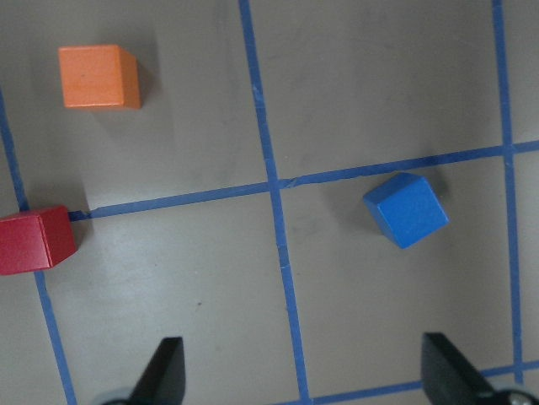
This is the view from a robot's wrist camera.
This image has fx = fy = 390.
> In the camera image, which way does the gripper travel when it goes straight from the blue block at (405, 207) over to the red block at (36, 238): right or left?
1. left
2. right
1
> Someone who gets it wrong says the blue block at (405, 207) is on which side of the gripper in the camera view, right or left?
1. right
2. left
2
> Would shifting the gripper slightly leftward, as seen by the camera, bring it nearer to the red block at (36, 238)?
1. no
2. yes
2
